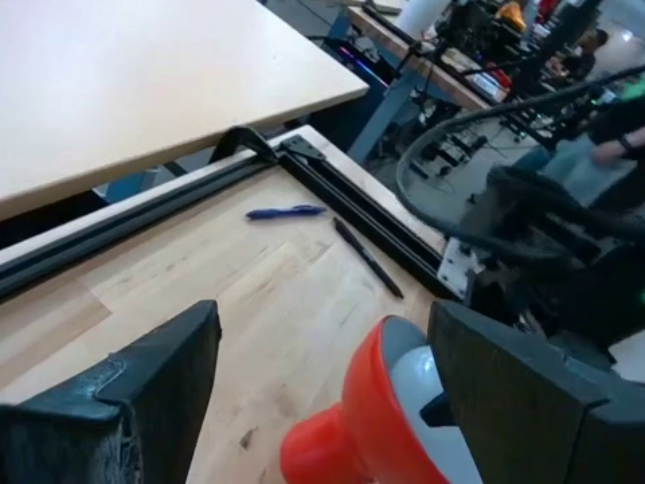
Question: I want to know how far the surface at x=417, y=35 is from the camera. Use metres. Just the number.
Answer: 2.090

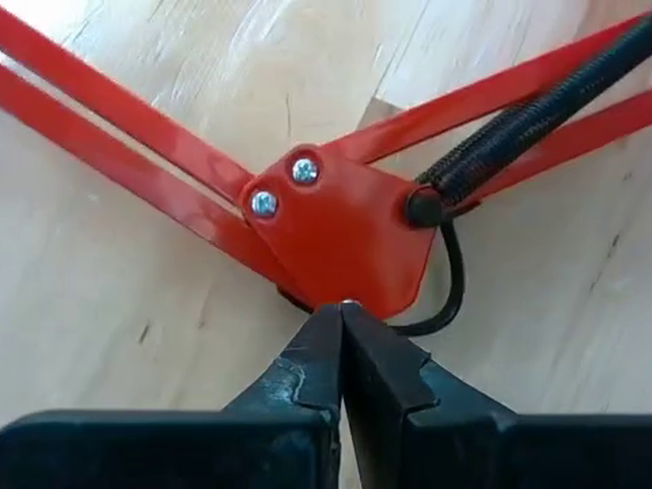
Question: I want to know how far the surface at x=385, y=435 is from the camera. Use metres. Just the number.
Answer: 0.070

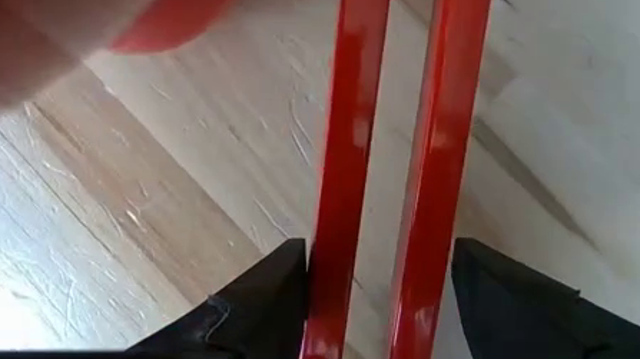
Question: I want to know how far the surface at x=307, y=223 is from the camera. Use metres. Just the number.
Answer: 0.131

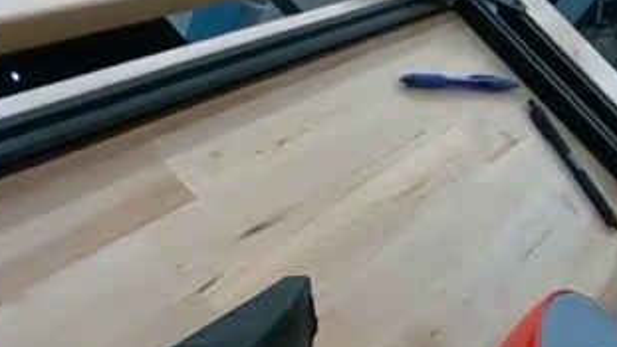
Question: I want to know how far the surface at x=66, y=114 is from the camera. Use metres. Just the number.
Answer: 0.361

